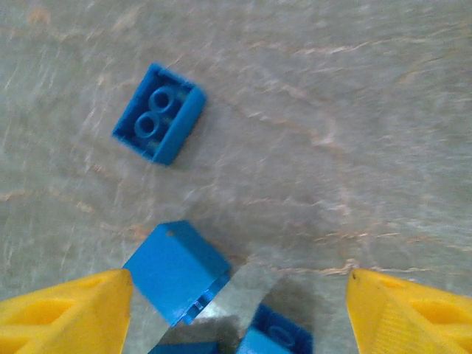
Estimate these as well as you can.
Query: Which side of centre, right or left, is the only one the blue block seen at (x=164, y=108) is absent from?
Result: Right.
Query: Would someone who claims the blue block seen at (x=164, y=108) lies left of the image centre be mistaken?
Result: No.
